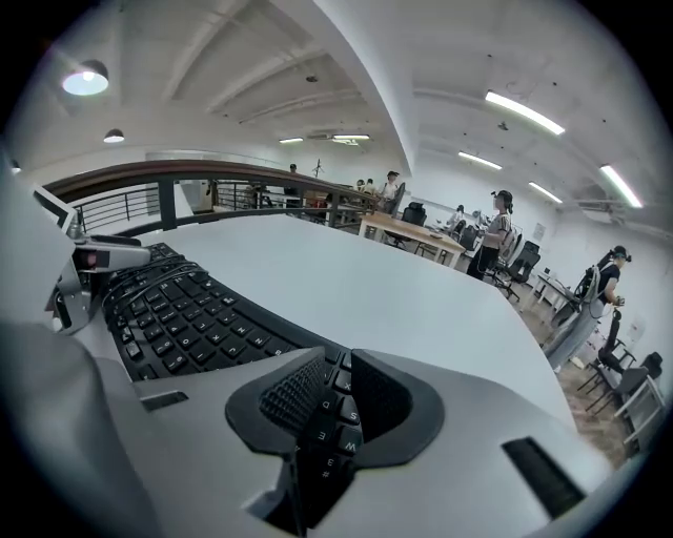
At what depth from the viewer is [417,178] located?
4769 mm

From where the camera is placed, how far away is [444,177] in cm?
436.9

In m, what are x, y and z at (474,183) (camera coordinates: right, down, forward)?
(4.527, -2.877, 3.936)

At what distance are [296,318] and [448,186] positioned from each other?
6.345 m

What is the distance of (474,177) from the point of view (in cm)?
386.2

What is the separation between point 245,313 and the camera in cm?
15.2

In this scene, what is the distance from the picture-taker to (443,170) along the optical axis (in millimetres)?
4307

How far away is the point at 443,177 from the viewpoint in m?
4.385

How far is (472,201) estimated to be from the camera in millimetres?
4159

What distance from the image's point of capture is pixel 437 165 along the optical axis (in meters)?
4.326

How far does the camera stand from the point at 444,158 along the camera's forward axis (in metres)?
4.124

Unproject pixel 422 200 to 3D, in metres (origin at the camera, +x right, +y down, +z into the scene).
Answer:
(2.931, -2.441, 4.947)

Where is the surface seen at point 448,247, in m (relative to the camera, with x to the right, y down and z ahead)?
(1.044, -0.213, 1.331)
